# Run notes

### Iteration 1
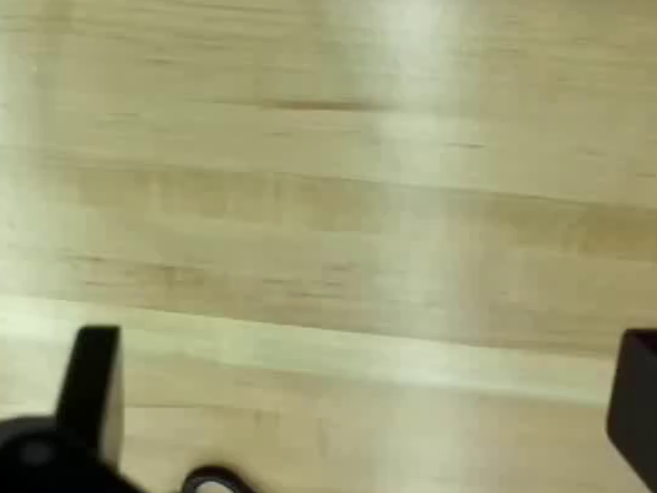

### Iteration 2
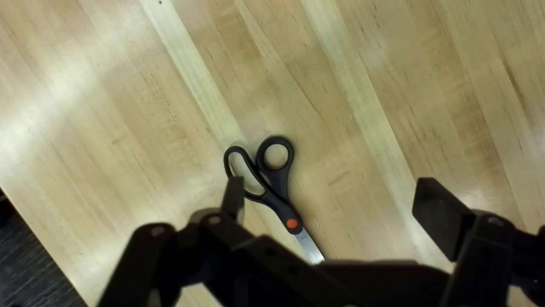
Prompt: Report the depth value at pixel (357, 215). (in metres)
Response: ~0.332 metres

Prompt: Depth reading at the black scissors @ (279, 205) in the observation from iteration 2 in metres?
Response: ~0.322 metres

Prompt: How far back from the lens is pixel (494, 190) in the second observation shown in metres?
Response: ~0.311 metres

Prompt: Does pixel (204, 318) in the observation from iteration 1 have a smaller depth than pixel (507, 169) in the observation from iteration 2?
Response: no

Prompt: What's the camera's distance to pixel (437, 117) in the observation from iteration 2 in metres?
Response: ~0.297 metres

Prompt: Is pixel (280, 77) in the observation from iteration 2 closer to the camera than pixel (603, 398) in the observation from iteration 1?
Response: yes

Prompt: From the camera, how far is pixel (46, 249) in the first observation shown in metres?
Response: ~0.413 metres

